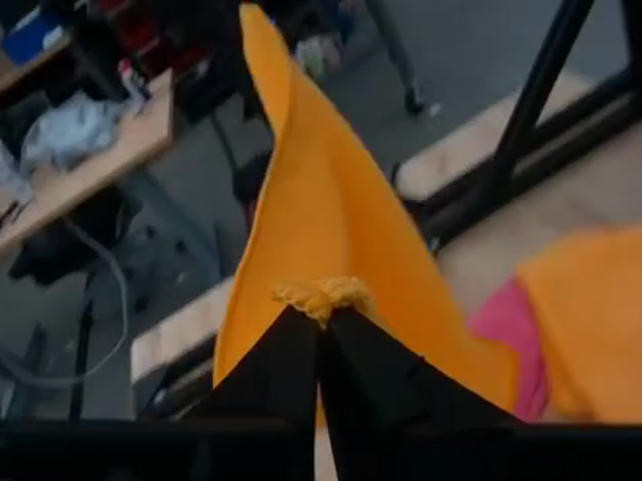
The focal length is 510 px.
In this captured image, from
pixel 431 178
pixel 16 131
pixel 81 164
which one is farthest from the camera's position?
pixel 16 131

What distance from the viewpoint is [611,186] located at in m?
0.578

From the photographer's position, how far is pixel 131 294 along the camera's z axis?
2.553 meters

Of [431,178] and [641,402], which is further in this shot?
[431,178]

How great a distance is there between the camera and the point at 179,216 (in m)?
2.275

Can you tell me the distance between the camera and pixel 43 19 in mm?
3979

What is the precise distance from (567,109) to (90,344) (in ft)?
7.851

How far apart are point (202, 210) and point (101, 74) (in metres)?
0.912

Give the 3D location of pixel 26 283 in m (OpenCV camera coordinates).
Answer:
(-2.007, 0.290, 3.306)

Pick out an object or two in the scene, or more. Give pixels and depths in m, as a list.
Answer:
- orange towel (321, 295): 0.102 m

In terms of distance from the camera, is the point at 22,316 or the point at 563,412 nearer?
the point at 563,412

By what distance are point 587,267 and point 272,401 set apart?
0.486m

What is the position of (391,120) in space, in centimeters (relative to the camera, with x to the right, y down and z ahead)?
(33.4, -57.7, 248.5)

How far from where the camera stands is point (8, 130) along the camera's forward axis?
7.096ft

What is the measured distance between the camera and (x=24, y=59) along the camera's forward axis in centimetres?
399.1

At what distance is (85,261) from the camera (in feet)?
7.770

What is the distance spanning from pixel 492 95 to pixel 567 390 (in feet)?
6.693

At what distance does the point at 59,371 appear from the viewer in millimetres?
2412
